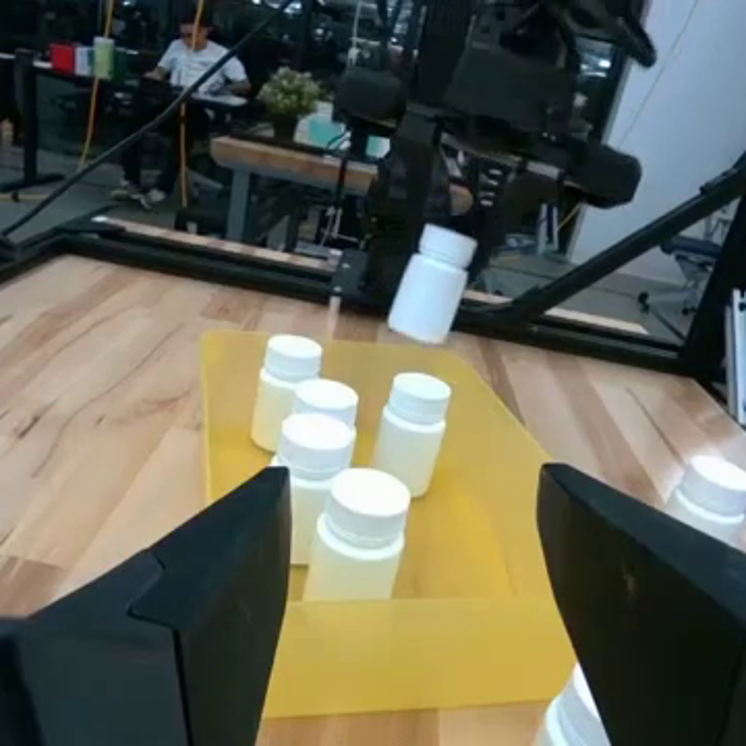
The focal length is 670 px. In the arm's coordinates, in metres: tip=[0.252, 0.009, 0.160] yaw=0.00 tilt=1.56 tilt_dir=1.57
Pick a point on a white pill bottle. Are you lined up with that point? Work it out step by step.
White pill bottle: pixel (427, 289)
Going straight down, the gripper lands: below the picture
Error right in the picture ≈ 0.036 m
Error up in the picture ≈ 0.319 m
Picture right, in the arm's axes = (cos(yaw), sin(yaw)) = (cos(0.00), sin(0.00)) = (1.000, 0.000)
Picture up, in the arm's axes = (-sin(yaw), cos(yaw)) = (0.000, 1.000)
Move = error right * picture right + error up * picture up = 0.036 * (1.000, 0.000) + 0.319 * (0.000, 1.000) = (0.036, 0.319) m
Goal = tip + move = (0.252, 0.009) + (0.036, 0.319) = (0.288, 0.328) m
Length of the move = sqrt(0.036^2 + 0.319^2) = 0.321 m
Lined up (within 0.02 m)? 0.321 >= 0.02, so no
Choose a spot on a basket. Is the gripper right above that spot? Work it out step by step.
Basket: pixel (500, 448)
Going straight down, the gripper lands: below the picture
Error right in the picture ≈ 0.095 m
Error up in the picture ≈ 0.274 m
Picture right, in the arm's axes = (cos(yaw), sin(yaw)) = (cos(0.00), sin(0.00)) = (1.000, 0.000)
Picture up, in the arm's axes = (-sin(yaw), cos(yaw)) = (0.000, 1.000)
Move = error right * picture right + error up * picture up = 0.095 * (1.000, 0.000) + 0.274 * (0.000, 1.000) = (0.095, 0.274) m
Goal = tip + move = (0.252, 0.009) + (0.095, 0.274) = (0.347, 0.283) m
Length of the move = sqrt(0.095^2 + 0.274^2) = 0.290 m
Lined up (within 0.02 m)? 0.290 >= 0.02, so no
